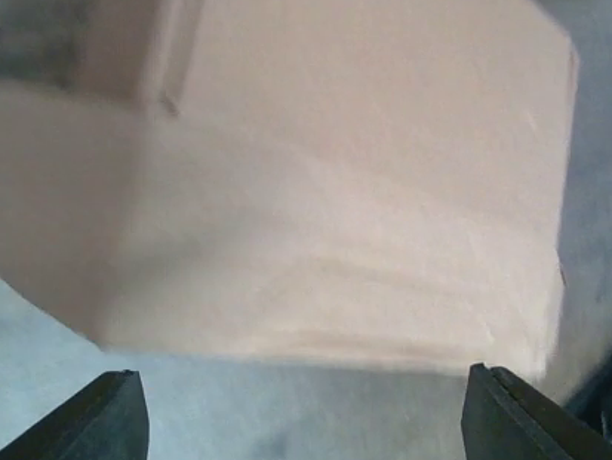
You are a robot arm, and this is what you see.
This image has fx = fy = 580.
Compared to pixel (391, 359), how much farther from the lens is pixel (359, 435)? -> 64 mm
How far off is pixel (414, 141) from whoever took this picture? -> 173 mm
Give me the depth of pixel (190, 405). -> 186 mm
